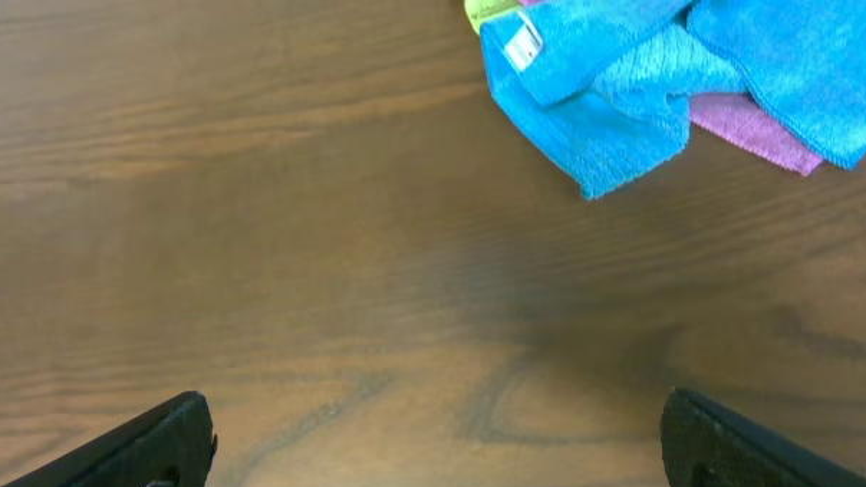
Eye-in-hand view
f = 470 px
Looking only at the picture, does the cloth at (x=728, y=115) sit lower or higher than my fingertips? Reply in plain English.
The cloth at (x=728, y=115) is higher in the picture.

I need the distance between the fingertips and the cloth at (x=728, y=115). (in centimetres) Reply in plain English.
Straight-line range from the fingertips to the cloth at (x=728, y=115): 29.0 cm.

